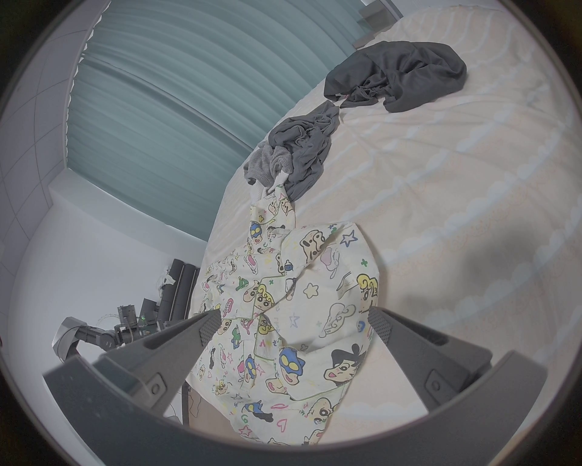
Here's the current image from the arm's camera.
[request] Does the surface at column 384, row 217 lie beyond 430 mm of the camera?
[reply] No.
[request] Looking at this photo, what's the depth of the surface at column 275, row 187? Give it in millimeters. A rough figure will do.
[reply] Roughly 378 mm.
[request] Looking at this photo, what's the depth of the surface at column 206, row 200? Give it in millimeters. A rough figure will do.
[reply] 1781 mm.
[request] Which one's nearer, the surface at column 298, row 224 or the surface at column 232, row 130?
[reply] Pretty sure it's the surface at column 298, row 224.
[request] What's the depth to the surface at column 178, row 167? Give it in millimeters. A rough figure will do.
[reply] Somewhere near 1390 mm.
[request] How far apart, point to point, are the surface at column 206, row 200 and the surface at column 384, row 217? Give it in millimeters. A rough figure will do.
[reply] About 2015 mm, straight-line.
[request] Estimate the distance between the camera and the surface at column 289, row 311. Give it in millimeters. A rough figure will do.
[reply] The camera is 222 mm from the surface at column 289, row 311.
